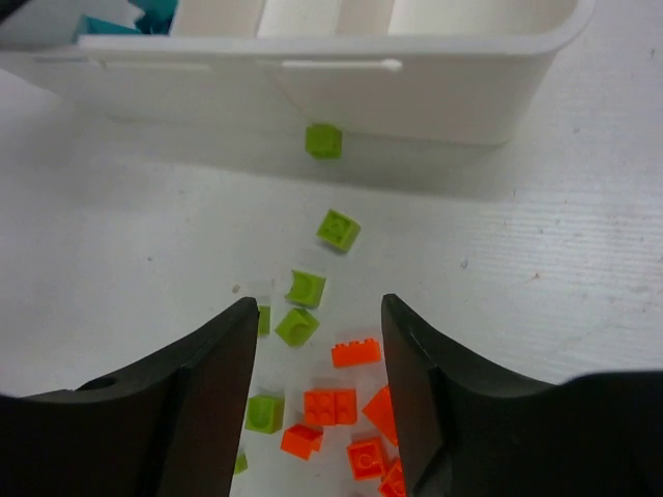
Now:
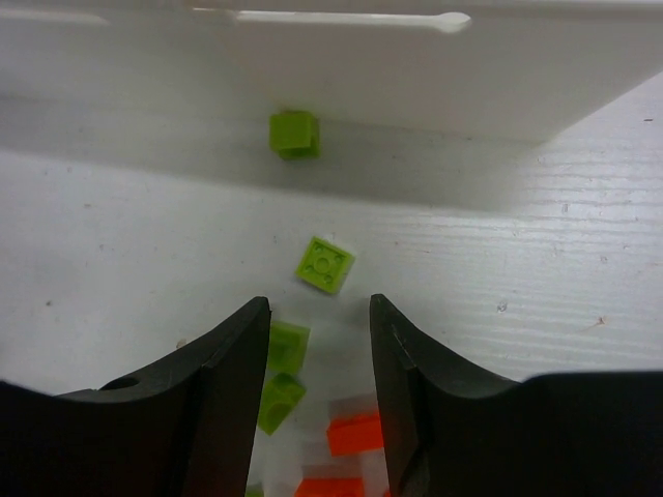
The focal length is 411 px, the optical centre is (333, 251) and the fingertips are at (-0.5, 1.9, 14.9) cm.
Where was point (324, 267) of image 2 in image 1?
[336, 230]
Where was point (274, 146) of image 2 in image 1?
[307, 149]
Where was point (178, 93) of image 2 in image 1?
[247, 112]
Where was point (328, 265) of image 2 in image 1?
[339, 229]
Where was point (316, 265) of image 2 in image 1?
[331, 229]
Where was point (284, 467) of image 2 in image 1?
[301, 377]
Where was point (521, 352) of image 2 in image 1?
[477, 299]
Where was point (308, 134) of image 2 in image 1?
[331, 141]
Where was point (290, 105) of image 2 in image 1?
[319, 121]
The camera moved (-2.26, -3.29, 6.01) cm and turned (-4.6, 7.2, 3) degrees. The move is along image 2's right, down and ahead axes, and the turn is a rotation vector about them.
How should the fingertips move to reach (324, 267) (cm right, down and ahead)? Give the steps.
Match in image 1: (336, 230)
Lens distortion: small
Corrected for the turn = (336, 230) rotated by (4.6, -7.2, -3) degrees = (282, 198)
Parallax in y = 198 - 267 = -69 px
Pixels from centre = 198 - 251 = -53 px
Depth = (focal length * move down - pixels from centre * move ahead) / parallax = (411 * (-3.29) - (-53) * 6.01) / (-69) = (-1352.19 - (-318.53)) / (-69) = -1033.66 / (-69) = 15.0 cm
Right of the camera = (x - centre x) * depth / focal length = (324 - 333) * 15.0 / 411 = -0.3 cm
Down from the camera = (y - centre y) * depth / focal length = (267 - 251) * 15.0 / 411 = 0.6 cm
From the fingertips = (right, down, depth) - fingertips = (-0.3, 0.6, 15.0) - (-0.5, 1.9, 14.9) = (0.2, -1.3, 0.1) cm
If I closed now, would that point be between the fingertips? maybe
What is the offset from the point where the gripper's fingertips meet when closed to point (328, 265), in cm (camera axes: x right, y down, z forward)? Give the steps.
Match in image 1: (339, 229)
Lens distortion: small
Corrected for the turn = (339, 229) rotated by (4.6, -7.2, -3) degrees = (285, 196)
Parallax in y = 196 - 265 = -69 px
Pixels from centre = 196 - 251 = -55 px
Depth = (focal length * move down - pixels from centre * move ahead) / parallax = (411 * (-3.29) - (-55) * 6.01) / (-69) = (-1352.19 - (-330.55)) / (-69) = -1021.64 / (-69) = 14.8 cm
Right of the camera = (x - centre x) * depth / focal length = (328 - 333) * 14.8 / 411 = -0.2 cm
Down from the camera = (y - centre y) * depth / focal length = (265 - 251) * 14.8 / 411 = 0.5 cm
From the fingertips = (right, down, depth) - fingertips = (-0.2, 0.5, 14.8) - (-0.5, 1.9, 14.9) = (0.3, -1.4, -0.1) cm
If I closed now, would that point be between the fingertips? maybe
